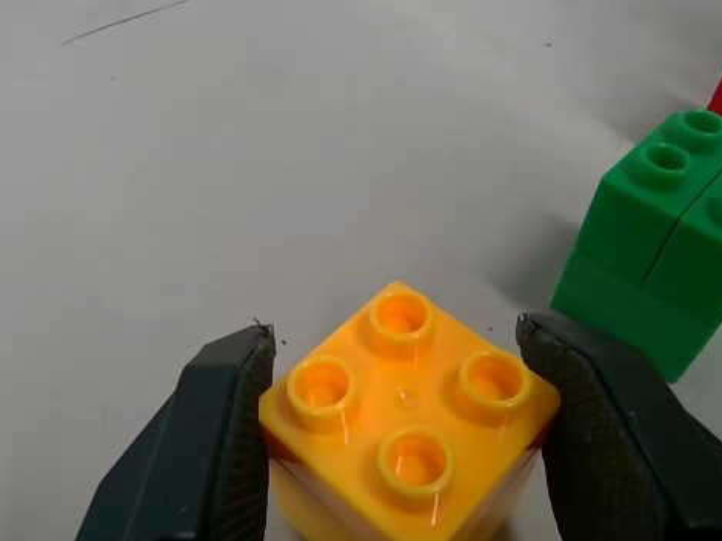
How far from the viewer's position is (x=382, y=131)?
0.175m

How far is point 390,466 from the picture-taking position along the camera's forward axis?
0.247 ft

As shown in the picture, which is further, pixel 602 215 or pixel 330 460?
pixel 602 215

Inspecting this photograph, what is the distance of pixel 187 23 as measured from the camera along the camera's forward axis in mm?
216

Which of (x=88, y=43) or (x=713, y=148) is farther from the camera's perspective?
(x=88, y=43)

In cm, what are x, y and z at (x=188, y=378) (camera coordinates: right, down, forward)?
(-2.3, 1.4, 8.0)

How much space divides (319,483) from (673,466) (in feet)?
0.137

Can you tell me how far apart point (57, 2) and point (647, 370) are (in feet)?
0.774

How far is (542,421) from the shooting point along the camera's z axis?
0.082m

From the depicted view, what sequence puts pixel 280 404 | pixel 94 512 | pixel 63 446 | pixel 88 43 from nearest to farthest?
1. pixel 94 512
2. pixel 280 404
3. pixel 63 446
4. pixel 88 43

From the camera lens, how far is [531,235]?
15.0 centimetres

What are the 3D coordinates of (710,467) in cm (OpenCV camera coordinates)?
(3.6, 2.0, 6.1)

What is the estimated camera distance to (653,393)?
7.1 cm

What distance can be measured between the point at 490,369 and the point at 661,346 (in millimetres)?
51

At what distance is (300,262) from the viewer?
0.459 ft

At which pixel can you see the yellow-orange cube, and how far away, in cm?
(404, 455), 7.8 cm

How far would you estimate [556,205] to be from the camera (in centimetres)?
15.7
